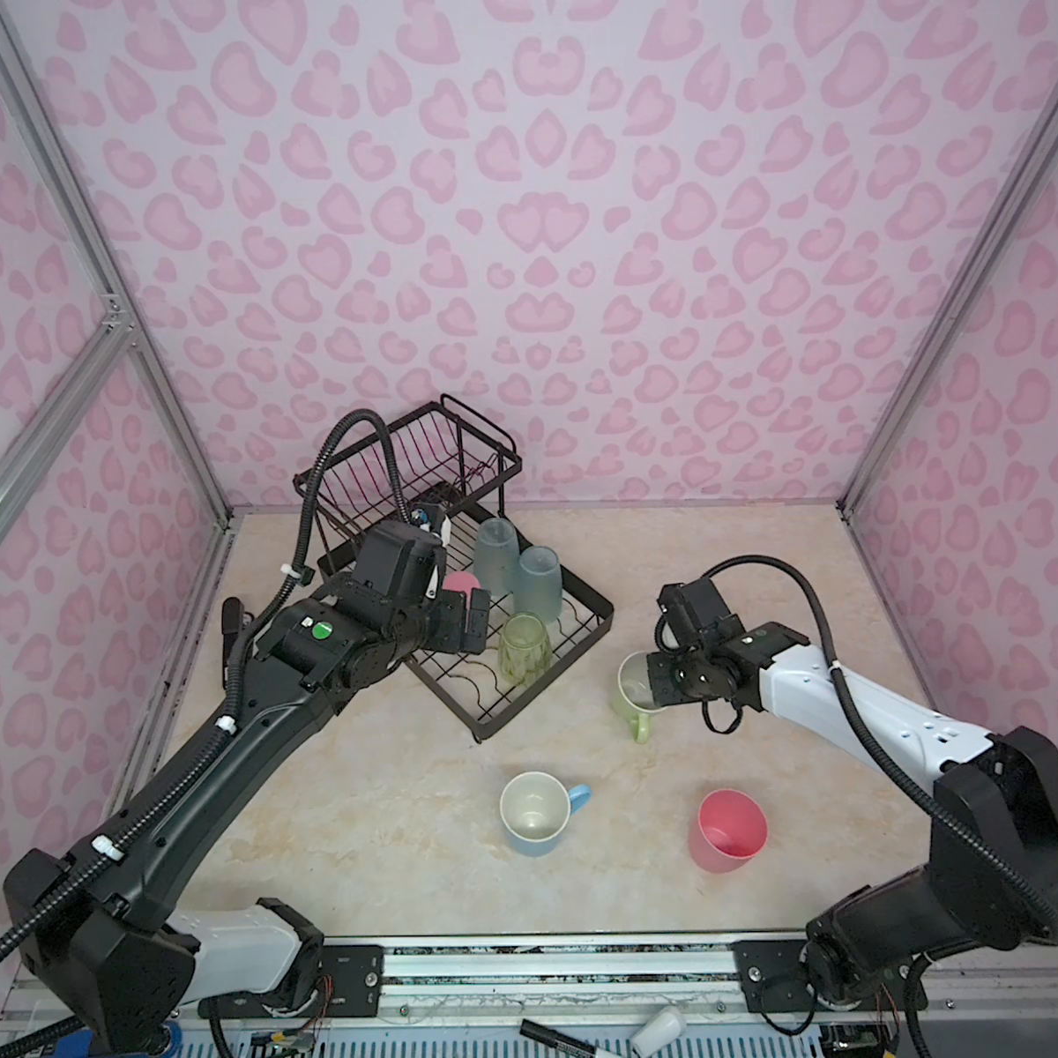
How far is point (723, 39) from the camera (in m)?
0.74
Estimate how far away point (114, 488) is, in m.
0.96
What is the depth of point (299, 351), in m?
1.02
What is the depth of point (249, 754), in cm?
45.1
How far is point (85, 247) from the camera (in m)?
0.86
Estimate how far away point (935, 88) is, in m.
0.77
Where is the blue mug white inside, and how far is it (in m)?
(535, 808), 0.860 m
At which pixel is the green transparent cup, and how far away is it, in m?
(525, 647), 0.917 m
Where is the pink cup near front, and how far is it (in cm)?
(729, 830), 84.8 cm
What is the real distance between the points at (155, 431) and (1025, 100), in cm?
125.3
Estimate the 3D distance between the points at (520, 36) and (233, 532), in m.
0.89
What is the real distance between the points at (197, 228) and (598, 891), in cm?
100.2
